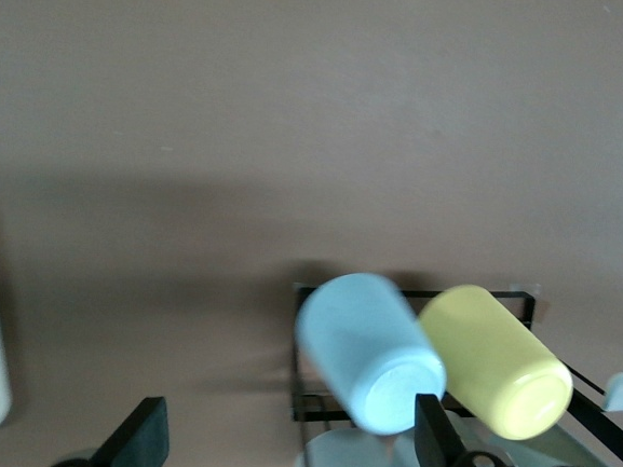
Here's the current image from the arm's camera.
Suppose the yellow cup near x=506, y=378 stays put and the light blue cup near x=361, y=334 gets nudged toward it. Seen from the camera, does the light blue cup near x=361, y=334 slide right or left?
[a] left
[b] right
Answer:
b
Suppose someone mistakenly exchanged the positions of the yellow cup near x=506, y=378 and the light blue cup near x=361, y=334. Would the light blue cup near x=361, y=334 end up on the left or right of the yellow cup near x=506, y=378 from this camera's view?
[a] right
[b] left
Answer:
a
